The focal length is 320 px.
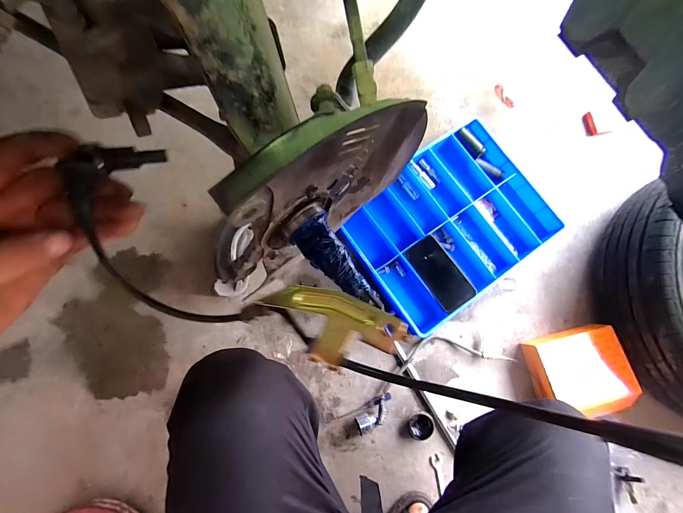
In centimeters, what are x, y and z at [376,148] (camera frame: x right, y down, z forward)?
(3.2, -9.9, 29.4)

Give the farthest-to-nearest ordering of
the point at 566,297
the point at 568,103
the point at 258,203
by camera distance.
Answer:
the point at 568,103, the point at 566,297, the point at 258,203

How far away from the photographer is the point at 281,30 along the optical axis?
2.789 feet

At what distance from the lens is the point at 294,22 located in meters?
0.859

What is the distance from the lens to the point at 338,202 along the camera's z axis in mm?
358

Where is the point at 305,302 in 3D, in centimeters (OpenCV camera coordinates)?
(-2.4, 3.1, 21.4)

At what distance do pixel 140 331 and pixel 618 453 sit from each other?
113.1 centimetres

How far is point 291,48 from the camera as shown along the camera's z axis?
856 mm

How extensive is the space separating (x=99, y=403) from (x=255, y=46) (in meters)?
0.812

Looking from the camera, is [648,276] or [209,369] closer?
[209,369]

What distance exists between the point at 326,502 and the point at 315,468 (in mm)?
40

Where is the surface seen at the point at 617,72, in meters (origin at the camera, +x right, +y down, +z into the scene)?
(0.292, -0.194, 0.339)

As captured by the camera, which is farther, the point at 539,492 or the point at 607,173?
the point at 607,173

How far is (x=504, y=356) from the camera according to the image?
0.732m

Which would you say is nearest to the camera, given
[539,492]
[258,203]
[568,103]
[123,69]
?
[258,203]

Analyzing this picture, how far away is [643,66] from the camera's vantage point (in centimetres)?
31.3

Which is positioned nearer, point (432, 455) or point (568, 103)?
point (432, 455)

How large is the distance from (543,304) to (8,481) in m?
1.176

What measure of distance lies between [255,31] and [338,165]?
113 mm

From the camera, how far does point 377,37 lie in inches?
17.16

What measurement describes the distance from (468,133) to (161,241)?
0.764 meters

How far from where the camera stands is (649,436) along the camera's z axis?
12.3 centimetres

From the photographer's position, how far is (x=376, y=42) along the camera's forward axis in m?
0.437
